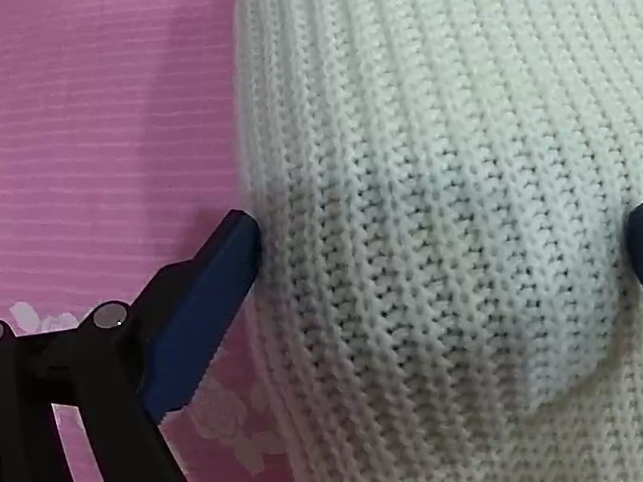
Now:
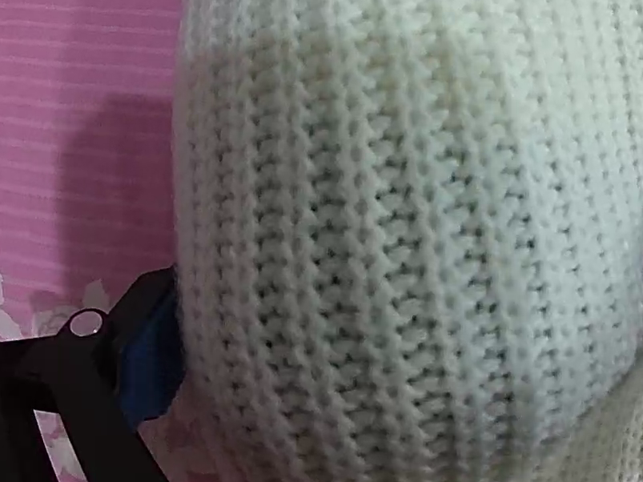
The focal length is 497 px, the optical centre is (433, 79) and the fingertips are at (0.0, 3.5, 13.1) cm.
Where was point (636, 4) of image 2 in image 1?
[585, 46]
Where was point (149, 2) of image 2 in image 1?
[206, 90]
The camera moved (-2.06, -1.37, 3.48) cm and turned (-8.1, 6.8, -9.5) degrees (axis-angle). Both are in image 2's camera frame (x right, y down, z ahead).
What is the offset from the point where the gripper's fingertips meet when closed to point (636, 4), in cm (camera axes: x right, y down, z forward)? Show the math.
Match in image 1: (585, 46)
Lens distortion: too large to triangulate
Estimated depth ≈ 11.5 cm
Right of the camera ≈ 5.0 cm
Down from the camera ≈ -1.9 cm
From the fingertips = (right, down, depth) − fingertips = (5.0, -1.9, 11.5) − (0.0, 3.5, 13.1) = (5.0, -5.4, -1.6) cm
Between the fingers? no
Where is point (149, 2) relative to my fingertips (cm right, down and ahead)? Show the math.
Match in image 1: (206, 90)
Lens distortion: too large to triangulate
Estimated depth ≈ 13.9 cm
Right of the camera ≈ -9.1 cm
Down from the camera ≈ -2.5 cm
From the fingertips = (right, down, depth) − fingertips = (-9.1, -2.5, 13.9) − (0.0, 3.5, 13.1) = (-9.1, -6.0, 0.8) cm
Between the fingers? no
